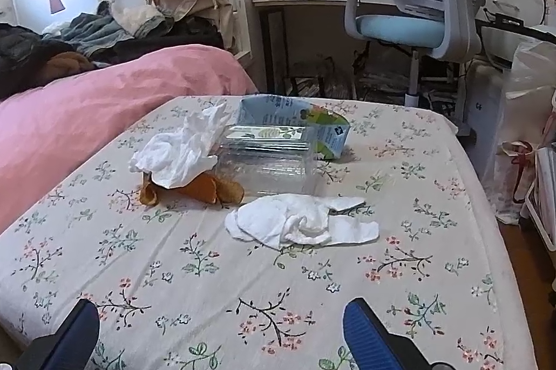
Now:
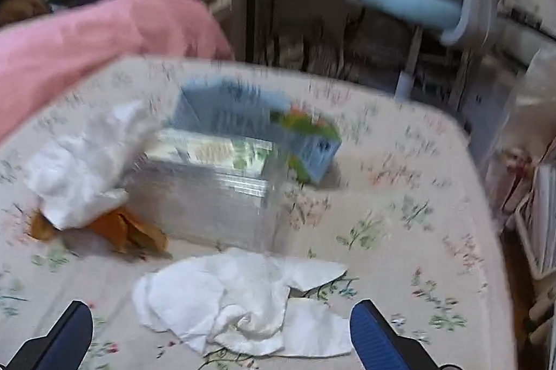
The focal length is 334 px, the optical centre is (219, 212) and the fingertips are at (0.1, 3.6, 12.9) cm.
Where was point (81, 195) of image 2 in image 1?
[185, 163]
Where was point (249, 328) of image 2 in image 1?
[307, 227]
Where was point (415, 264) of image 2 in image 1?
[414, 196]
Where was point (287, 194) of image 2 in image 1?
[319, 168]
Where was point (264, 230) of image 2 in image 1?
[307, 183]
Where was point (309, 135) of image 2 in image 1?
[328, 125]
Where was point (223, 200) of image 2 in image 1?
[278, 162]
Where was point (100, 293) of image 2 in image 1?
[199, 228]
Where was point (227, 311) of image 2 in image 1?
[291, 218]
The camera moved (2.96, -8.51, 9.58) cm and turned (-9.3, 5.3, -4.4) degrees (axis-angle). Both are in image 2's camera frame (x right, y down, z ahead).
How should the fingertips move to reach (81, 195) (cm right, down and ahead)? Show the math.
Match in image 1: (185, 163)
Lens distortion: small
Without the rotation = (185, 163) rotated by (9.3, -5.3, 4.4) degrees = (158, 101)
Disparity in y = 101 - 195 = -94 px
Pixels from centre = 101 - 212 = -111 px
Depth = (focal length × move down - pixels from centre × move ahead) / disparity = (334 × (-8.51) - (-111) × 9.58) / (-94) = (-2842.34 - (-1063.38)) / (-94) = -1778.96 / (-94) = 18.9 cm
Right of the camera ≈ -8.4 cm
Down from the camera ≈ -1.0 cm
Offset = (right, down, depth) - fingertips = (-8.4, -1.0, 18.9) - (0.1, 3.6, 12.9) = (-8.5, -4.6, 6.0) cm
Between the fingers? no
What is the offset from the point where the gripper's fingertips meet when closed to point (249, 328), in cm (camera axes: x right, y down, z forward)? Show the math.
Match in image 1: (307, 227)
Lens distortion: small
Without the rotation = (307, 227) rotated by (9.3, -5.3, 4.4) degrees = (276, 178)
Disparity in y = 178 - 328 = -150 px
Pixels from centre = 178 - 212 = -34 px
Depth = (focal length × move down - pixels from centre × move ahead) / disparity = (334 × (-8.51) - (-34) × 9.58) / (-150) = (-2842.34 - (-325.72)) / (-150) = -2516.62 / (-150) = 16.8 cm
Right of the camera ≈ 1.6 cm
Down from the camera ≈ 6.1 cm
Offset = (right, down, depth) - fingertips = (1.6, 6.1, 16.8) - (0.1, 3.6, 12.9) = (1.5, 2.5, 3.9) cm
Between the fingers? no
